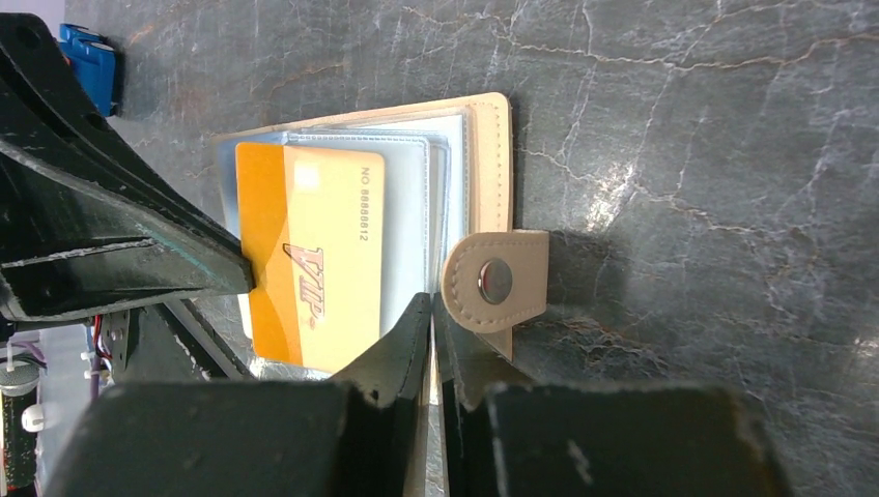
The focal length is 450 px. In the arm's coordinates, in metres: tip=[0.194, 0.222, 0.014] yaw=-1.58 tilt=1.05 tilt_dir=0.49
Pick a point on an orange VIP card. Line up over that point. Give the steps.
Orange VIP card: at (309, 188)
Spot straight below the gripper: (448, 299)
Error right in the image: about -0.031 m
Error up in the image: about 0.037 m
Image right, in the arm's axes = (cos(yaw), sin(yaw)) = (cos(-1.58), sin(-1.58)) = (-0.009, -1.000)
Image up, in the arm's axes = (-sin(yaw), cos(yaw)) = (1.000, -0.009)
Move = error right * image right + error up * image up = -0.031 * (-0.009, -1.000) + 0.037 * (1.000, -0.009) = (0.037, 0.031) m
Target = tip + move = (0.194, 0.222) + (0.037, 0.031) = (0.231, 0.253) m
Length of the move = sqrt(0.037^2 + 0.031^2) = 0.048 m
Lined up before moving (within 0.02 m)? 0.048 >= 0.02, so no
